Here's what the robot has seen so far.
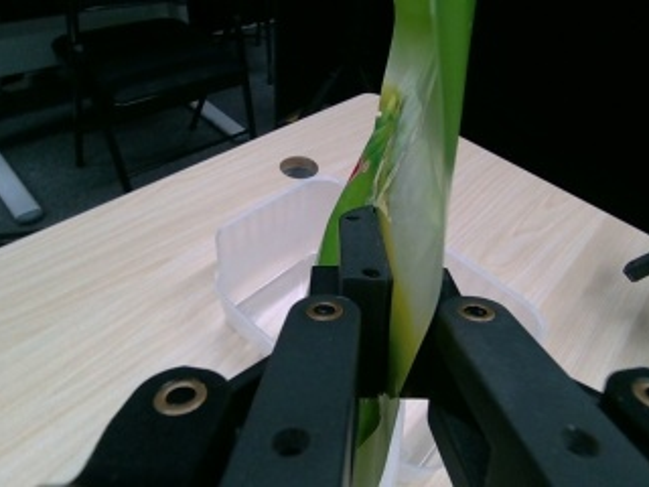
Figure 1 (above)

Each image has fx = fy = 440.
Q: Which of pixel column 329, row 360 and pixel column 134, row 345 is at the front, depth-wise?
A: Pixel column 329, row 360
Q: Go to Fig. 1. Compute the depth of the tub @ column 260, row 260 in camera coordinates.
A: 413 millimetres
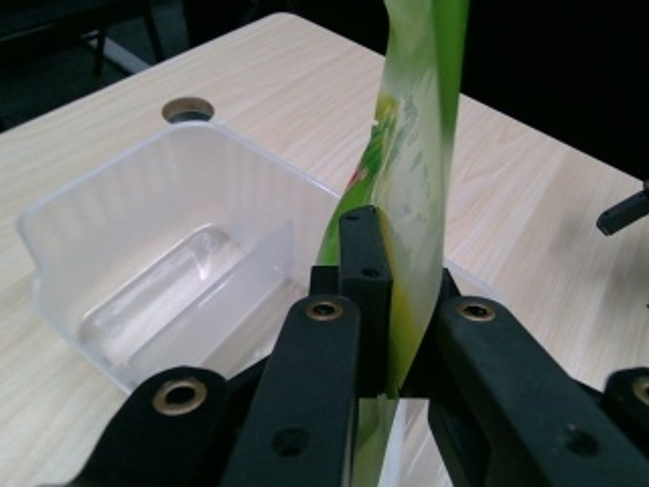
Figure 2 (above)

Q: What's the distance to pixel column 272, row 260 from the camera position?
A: 296 millimetres
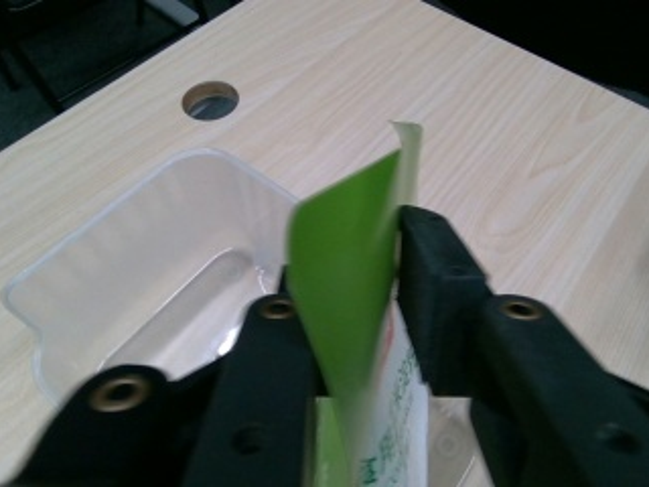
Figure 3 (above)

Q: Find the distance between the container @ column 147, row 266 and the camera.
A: 268 millimetres
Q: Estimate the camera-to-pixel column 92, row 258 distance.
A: 231 millimetres
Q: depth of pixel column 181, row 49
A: 428 millimetres
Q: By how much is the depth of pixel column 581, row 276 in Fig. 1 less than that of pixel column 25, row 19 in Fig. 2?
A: 445 millimetres
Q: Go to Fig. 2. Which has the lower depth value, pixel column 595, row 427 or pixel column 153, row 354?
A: Pixel column 595, row 427
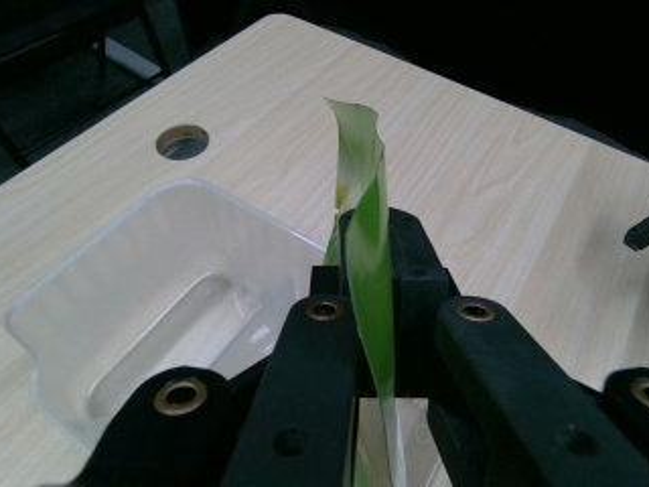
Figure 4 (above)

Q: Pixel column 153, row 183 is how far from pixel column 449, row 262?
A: 264 millimetres
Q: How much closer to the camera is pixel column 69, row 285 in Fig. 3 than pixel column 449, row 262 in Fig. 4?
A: 122 millimetres
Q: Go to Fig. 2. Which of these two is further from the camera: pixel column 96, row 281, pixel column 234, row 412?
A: Pixel column 96, row 281
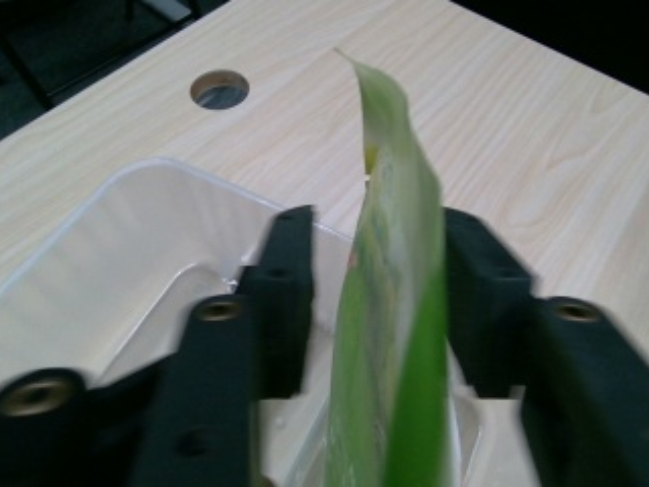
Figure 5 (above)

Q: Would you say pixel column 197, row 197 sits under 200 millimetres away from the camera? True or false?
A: False
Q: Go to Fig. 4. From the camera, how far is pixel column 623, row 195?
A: 398 millimetres
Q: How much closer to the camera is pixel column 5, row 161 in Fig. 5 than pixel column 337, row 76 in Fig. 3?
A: 68 millimetres
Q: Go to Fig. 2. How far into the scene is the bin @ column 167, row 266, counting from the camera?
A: 324 millimetres
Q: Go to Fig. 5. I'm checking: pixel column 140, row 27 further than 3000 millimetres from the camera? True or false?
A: False
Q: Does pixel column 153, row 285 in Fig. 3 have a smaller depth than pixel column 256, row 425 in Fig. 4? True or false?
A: False
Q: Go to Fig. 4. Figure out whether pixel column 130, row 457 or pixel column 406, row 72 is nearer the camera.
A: Pixel column 130, row 457
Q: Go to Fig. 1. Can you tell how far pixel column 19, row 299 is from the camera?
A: 398 millimetres
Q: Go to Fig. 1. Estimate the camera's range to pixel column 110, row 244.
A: 453 millimetres
